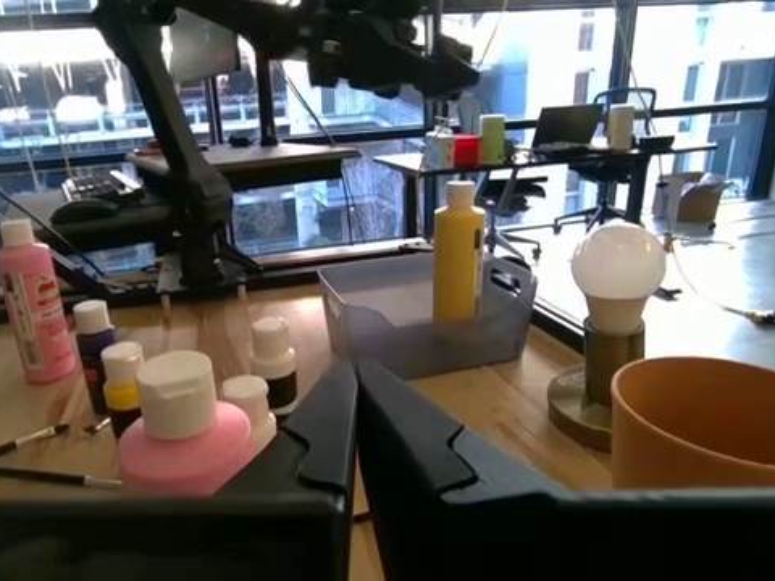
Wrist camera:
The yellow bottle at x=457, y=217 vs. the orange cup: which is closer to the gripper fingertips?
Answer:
The orange cup
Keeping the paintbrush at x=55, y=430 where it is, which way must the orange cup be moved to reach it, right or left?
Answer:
Left
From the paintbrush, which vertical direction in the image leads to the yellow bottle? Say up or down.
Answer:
Up
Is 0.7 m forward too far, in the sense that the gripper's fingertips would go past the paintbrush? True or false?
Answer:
True
